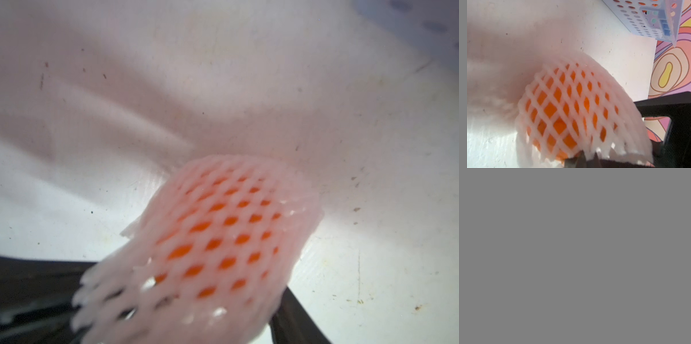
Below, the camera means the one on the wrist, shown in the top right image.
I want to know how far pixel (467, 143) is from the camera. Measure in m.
0.114m
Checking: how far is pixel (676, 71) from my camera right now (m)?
0.651m
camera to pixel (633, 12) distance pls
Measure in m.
0.214m
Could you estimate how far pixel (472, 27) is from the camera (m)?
0.096m
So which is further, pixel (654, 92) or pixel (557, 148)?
Pixel (654, 92)
